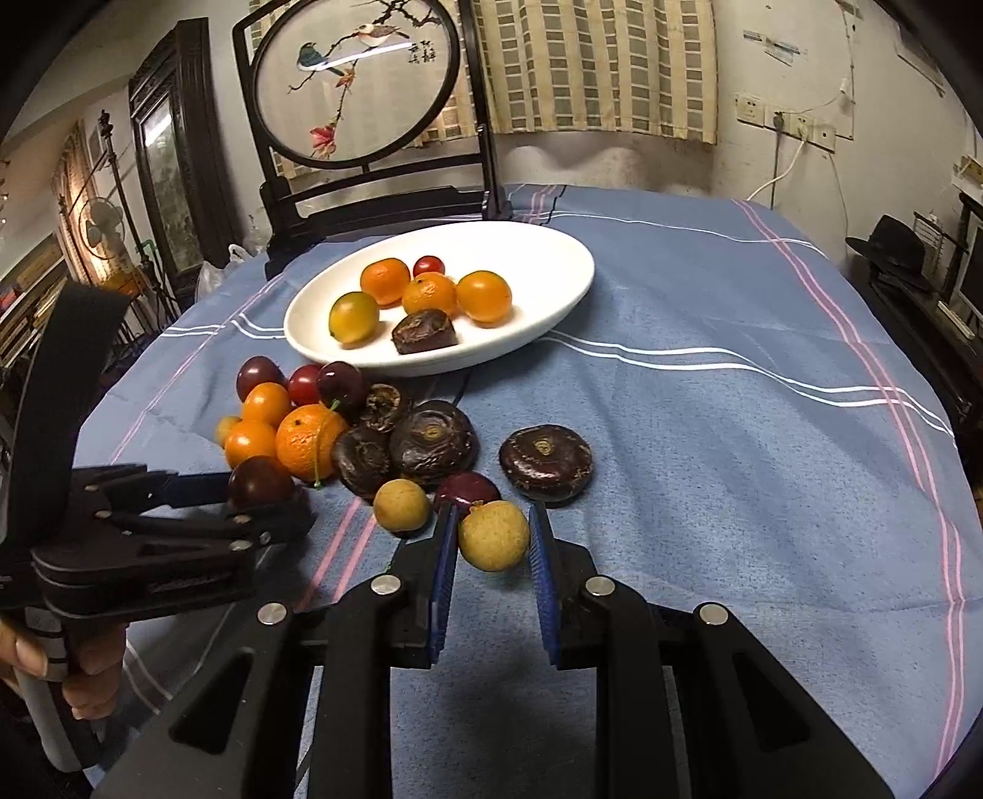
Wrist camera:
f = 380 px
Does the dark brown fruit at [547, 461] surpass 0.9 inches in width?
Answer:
yes
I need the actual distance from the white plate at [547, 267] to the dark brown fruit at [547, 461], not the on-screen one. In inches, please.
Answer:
8.4 inches
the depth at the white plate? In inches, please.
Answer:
12.3 inches
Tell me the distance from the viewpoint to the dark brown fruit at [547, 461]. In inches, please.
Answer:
6.4 inches
